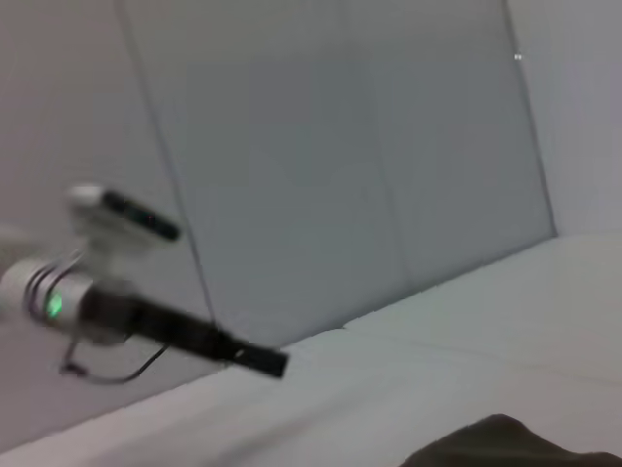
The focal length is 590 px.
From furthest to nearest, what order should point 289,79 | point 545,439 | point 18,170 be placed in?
1. point 289,79
2. point 18,170
3. point 545,439

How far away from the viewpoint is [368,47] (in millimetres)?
1068

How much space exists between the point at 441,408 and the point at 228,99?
1.899 ft

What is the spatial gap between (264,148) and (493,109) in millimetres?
528

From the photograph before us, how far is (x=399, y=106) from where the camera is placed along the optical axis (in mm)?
1103

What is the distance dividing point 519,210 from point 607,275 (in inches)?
13.74

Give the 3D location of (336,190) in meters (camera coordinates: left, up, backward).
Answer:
(-0.045, 0.076, -1.034)

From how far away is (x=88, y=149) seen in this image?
2.742ft

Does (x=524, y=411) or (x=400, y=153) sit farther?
(x=400, y=153)

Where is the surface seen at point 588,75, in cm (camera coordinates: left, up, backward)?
(-52.2, 29.7, -111.9)

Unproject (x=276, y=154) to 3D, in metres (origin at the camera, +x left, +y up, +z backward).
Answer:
(0.056, 0.130, -0.977)

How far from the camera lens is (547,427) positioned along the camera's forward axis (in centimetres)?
51.1

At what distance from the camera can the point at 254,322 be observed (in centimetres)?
95.4

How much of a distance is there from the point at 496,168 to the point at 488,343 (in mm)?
564

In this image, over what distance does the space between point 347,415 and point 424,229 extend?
0.561 m

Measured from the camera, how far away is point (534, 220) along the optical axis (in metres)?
1.272

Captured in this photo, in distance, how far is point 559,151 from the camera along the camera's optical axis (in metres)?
1.229

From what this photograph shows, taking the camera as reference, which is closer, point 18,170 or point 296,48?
point 18,170

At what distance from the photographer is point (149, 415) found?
0.788m

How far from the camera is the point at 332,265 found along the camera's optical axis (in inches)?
40.48

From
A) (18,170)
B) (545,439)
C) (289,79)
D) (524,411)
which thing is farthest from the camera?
(289,79)

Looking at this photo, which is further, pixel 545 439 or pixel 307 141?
pixel 307 141

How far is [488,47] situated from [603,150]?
306 mm
